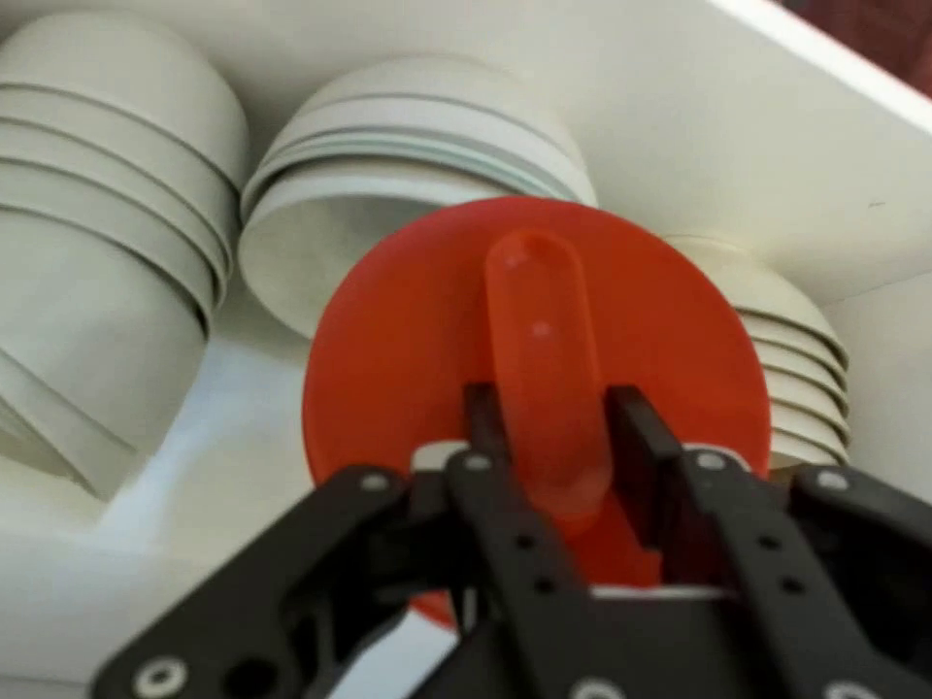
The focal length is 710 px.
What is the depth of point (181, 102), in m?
0.327
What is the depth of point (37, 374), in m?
0.263
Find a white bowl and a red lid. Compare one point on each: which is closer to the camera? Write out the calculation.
White bowl: at (108, 56), depth: about 31.5 cm
Red lid: at (522, 294), depth: about 17.1 cm
Comparison: 17.1 < 31.5
Closer to the camera: red lid
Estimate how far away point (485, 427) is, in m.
0.143
